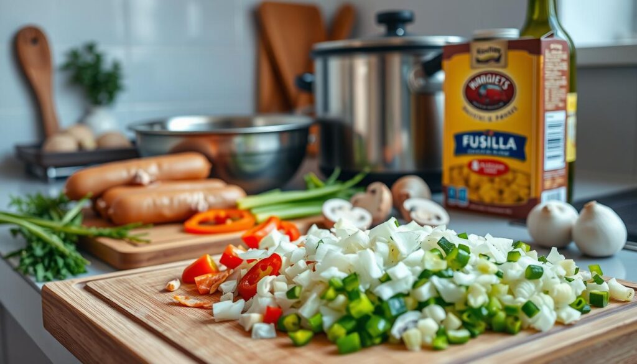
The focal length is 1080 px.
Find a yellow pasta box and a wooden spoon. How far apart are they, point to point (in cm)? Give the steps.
Yellow pasta box: pixel (505, 125), depth ≈ 118.6 cm
Wooden spoon: pixel (38, 72), depth ≈ 166.1 cm
Offset in the image plane ≈ 64.2 cm
Depth offset = 166.1 − 118.6 = 47.5 cm
Straight-line distance = √(offset in the image plane² + depth offset²) = √(64.2² + 47.5²) = 79.9 cm
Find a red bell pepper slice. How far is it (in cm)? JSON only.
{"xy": [219, 221], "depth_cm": 117.6}
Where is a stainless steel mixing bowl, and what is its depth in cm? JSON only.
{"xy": [233, 145], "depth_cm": 128.4}
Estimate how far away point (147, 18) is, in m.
1.79
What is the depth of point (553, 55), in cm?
115.9
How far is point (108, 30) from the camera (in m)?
1.75
